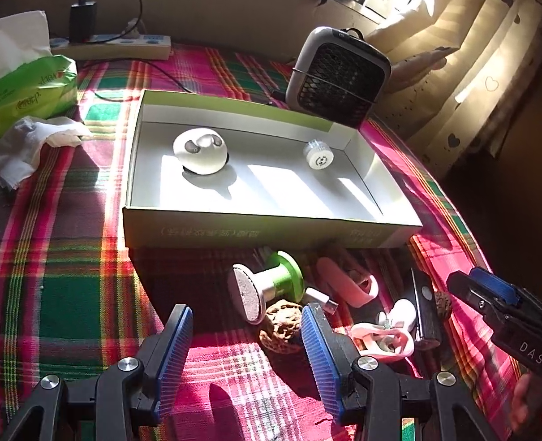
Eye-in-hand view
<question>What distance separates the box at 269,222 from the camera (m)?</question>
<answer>around 0.161 m</answer>
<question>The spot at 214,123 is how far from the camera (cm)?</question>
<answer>around 25.4 cm</answer>
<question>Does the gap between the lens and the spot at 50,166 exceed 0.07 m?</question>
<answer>yep</answer>
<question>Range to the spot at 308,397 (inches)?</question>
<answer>around 5.2 in</answer>
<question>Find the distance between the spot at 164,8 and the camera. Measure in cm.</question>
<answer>around 40.3 cm</answer>
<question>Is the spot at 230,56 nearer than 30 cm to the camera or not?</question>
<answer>nope</answer>
